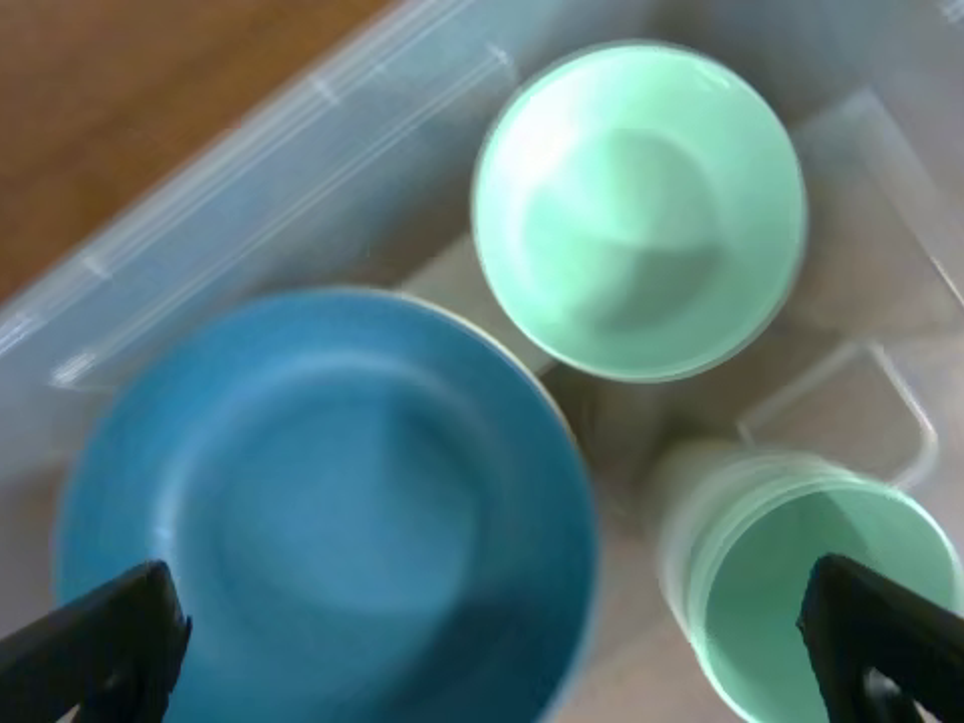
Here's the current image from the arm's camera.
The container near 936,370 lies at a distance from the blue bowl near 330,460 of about 28.7 cm.
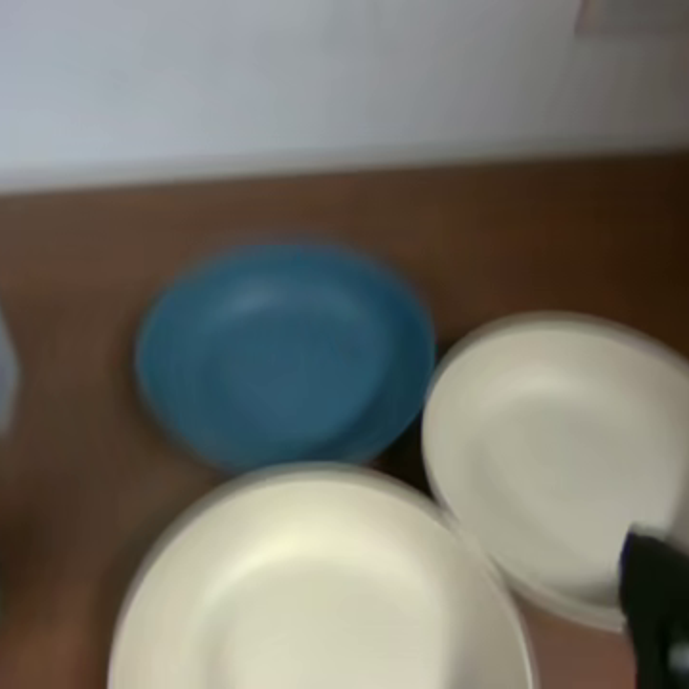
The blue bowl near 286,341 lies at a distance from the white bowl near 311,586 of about 18.9 cm.
